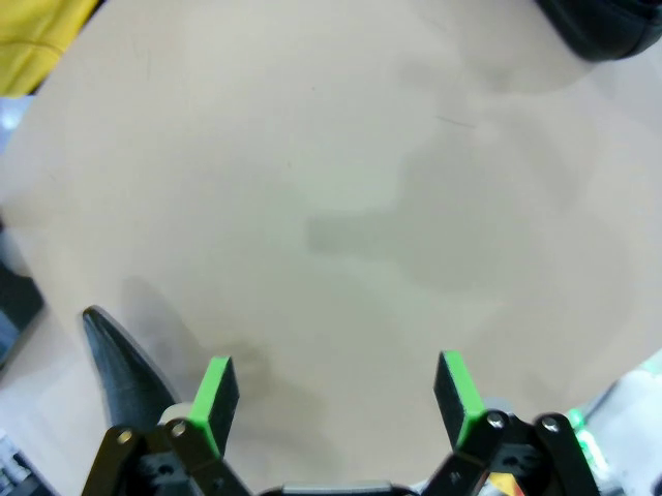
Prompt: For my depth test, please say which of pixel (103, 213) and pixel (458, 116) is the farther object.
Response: Pixel (103, 213)

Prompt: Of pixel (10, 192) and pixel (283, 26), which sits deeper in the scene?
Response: Pixel (10, 192)

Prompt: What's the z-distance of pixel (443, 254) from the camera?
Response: 11.0 inches

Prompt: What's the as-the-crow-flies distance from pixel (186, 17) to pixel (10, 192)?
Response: 12.3 inches

